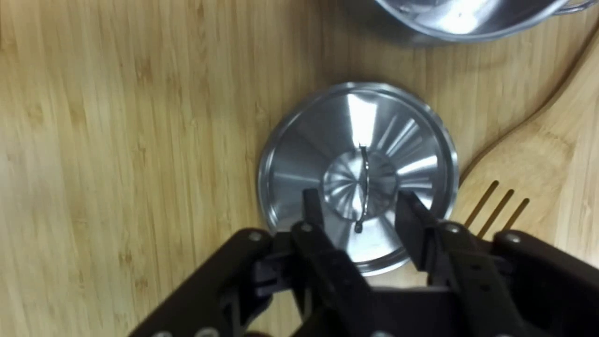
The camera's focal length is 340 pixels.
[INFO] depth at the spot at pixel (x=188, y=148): 206 mm
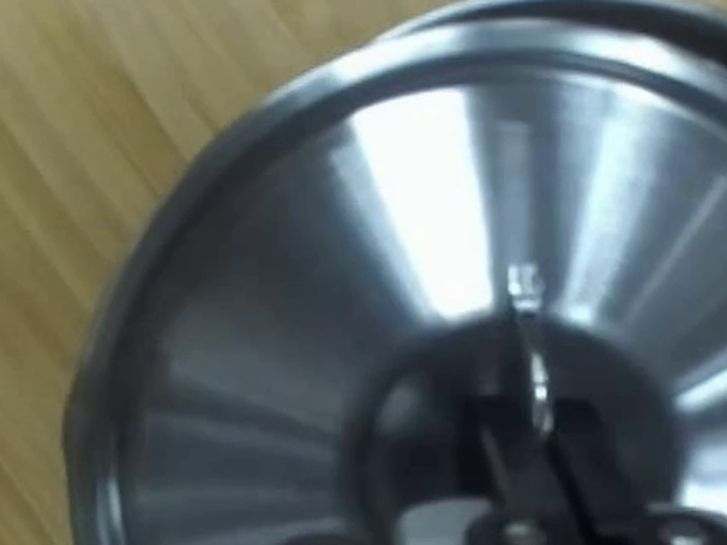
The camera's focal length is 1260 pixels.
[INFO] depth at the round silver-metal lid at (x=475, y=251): 164 mm
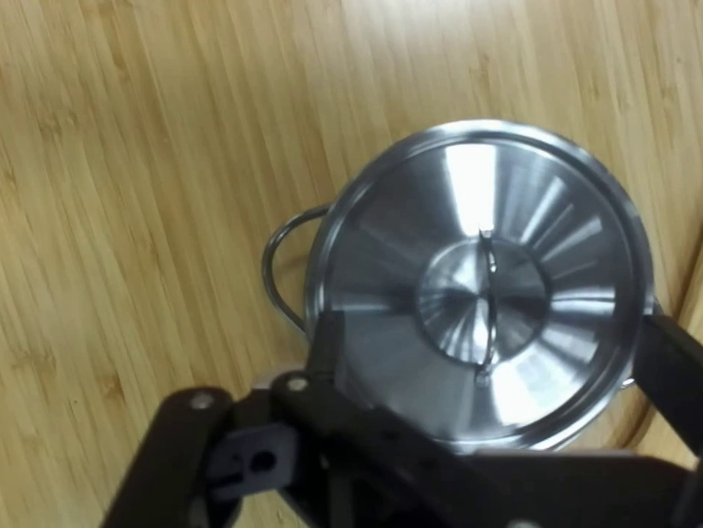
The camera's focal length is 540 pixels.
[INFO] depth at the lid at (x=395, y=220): 177 mm
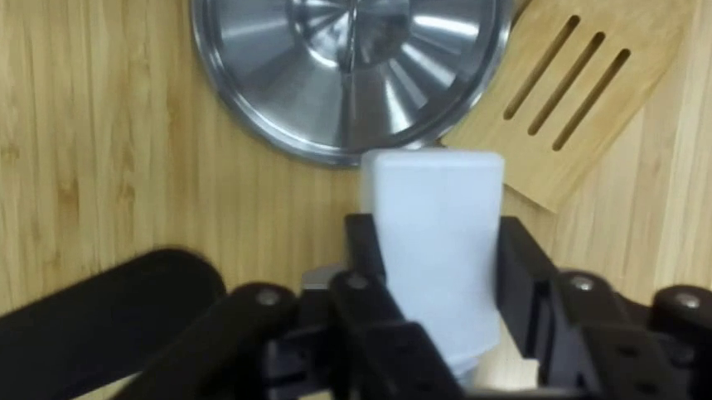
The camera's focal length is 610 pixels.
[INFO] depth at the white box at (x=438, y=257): 159 mm
